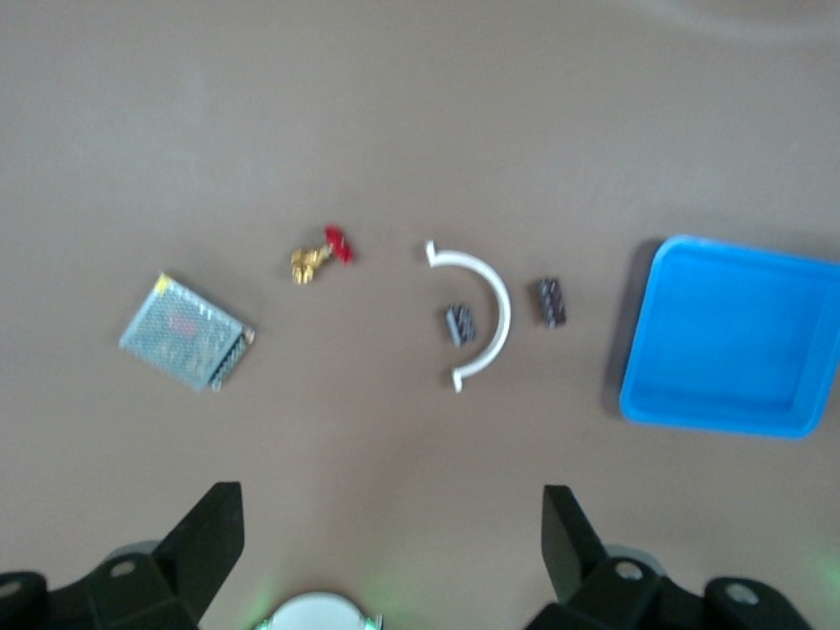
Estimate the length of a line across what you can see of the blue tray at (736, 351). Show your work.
Real span ≈ 26.4 cm
Opposite edges: (720, 429), (754, 250)
Span in the image = √((754 - 720)² + (429 - 250)²) = 182 px
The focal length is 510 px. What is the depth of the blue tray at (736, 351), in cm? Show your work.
Distance from the camera = focal length × real span / span in the image = 510 × 26.4 / 182 = 74.0 cm
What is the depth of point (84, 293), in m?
0.616
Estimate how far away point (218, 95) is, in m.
0.593
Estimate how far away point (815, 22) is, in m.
0.673
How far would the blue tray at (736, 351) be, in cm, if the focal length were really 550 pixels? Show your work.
Distance from the camera = focal length × real span / span in the image = 550 × 26.4 / 182 = 79.8 cm
